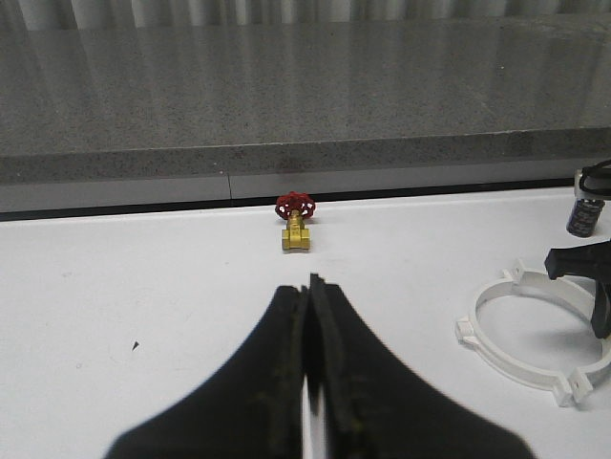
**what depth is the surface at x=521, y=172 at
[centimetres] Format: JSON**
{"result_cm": 65.0}

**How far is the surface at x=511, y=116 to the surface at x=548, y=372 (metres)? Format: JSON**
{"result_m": 0.359}

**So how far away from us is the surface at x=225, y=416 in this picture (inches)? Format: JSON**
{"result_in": 2.6}

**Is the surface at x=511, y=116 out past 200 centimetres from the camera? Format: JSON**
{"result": false}

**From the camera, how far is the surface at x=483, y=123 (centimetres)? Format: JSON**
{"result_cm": 61.7}

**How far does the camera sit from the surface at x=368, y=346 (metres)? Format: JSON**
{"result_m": 0.089}

